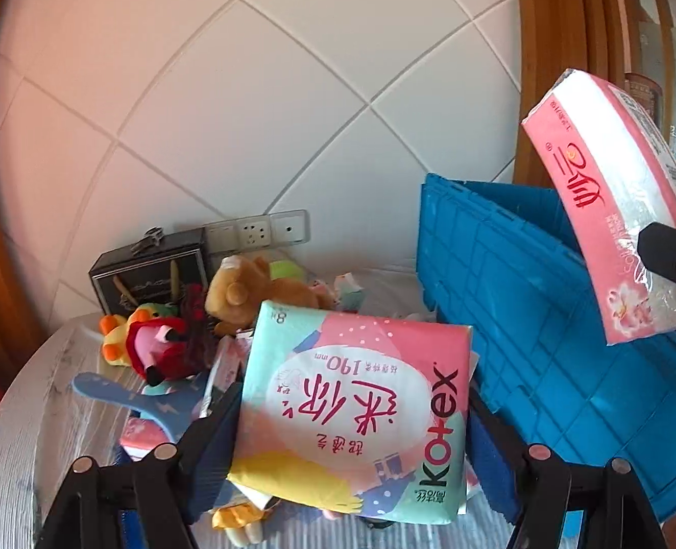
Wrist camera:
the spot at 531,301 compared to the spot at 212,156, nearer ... spot at 531,301
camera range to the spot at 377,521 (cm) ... 28.2
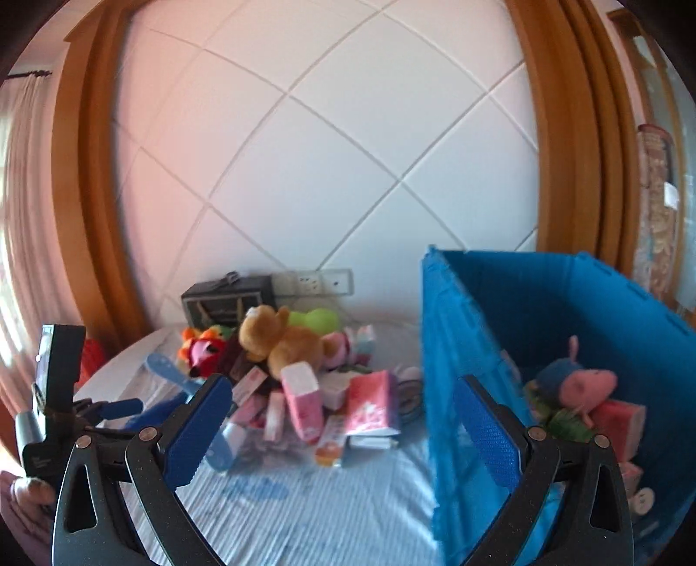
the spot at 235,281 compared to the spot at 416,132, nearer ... spot at 416,132
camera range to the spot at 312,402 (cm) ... 39.9
